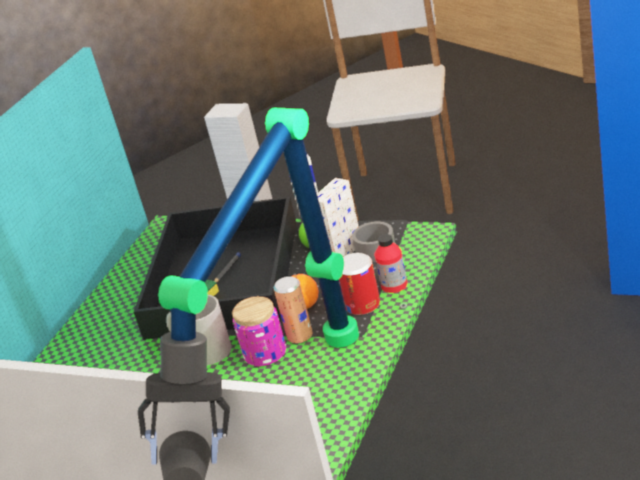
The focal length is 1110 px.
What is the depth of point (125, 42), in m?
4.951
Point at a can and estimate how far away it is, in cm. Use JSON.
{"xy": [359, 284], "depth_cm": 224.1}
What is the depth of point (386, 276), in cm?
231.1
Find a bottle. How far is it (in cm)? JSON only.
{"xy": [390, 265], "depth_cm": 229.4}
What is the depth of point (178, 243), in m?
2.677
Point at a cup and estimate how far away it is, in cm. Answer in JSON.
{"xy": [184, 456], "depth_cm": 177.9}
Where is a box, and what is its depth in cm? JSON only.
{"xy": [339, 215], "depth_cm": 242.7}
